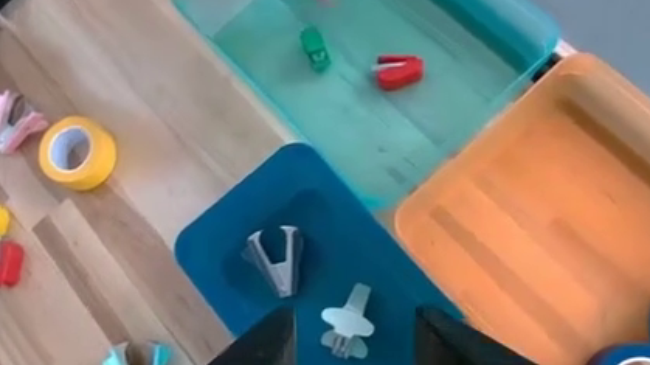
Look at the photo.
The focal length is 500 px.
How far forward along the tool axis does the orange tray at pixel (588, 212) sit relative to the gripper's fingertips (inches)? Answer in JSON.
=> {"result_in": 10.7}
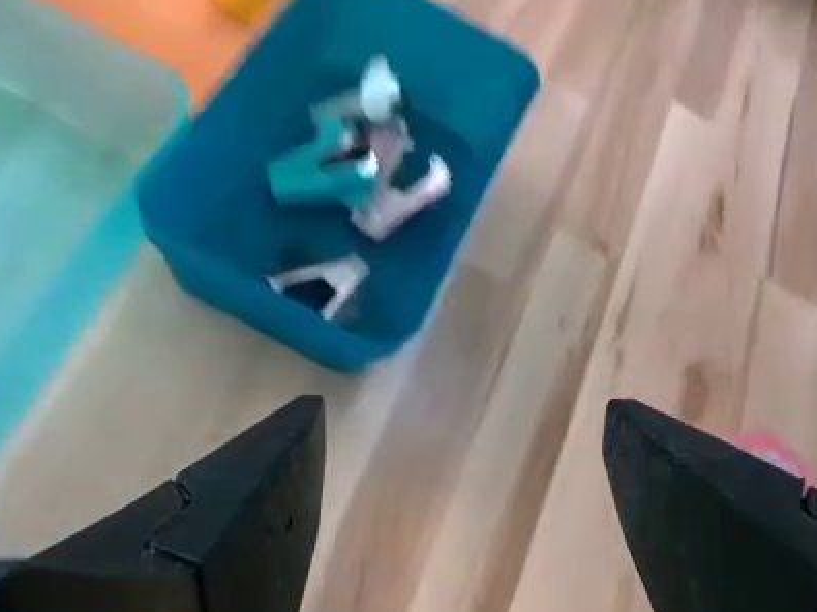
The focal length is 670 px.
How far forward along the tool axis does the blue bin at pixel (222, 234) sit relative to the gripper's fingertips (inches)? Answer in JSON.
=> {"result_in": 9.2}
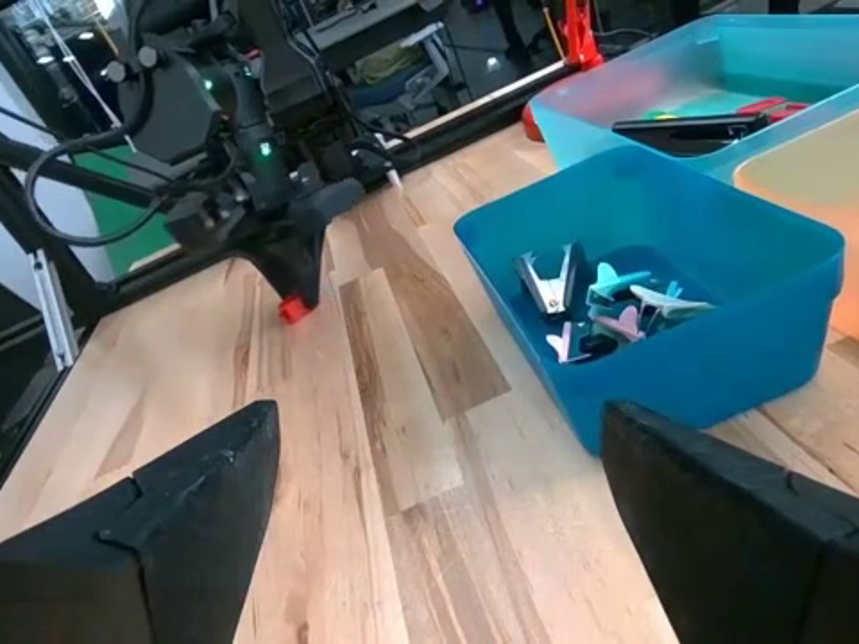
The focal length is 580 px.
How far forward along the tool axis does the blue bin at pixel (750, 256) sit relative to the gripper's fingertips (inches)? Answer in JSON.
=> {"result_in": 7.0}
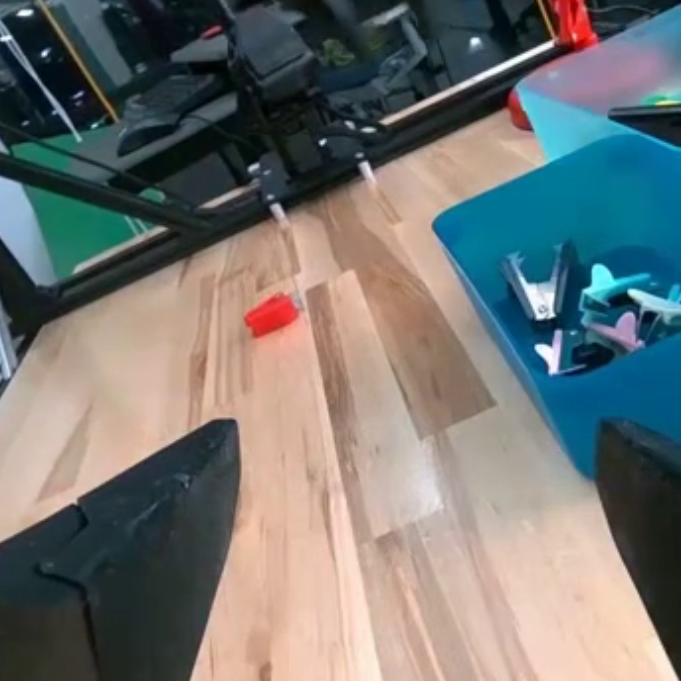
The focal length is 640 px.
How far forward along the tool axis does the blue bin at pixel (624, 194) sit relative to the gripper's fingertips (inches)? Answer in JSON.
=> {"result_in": 11.4}
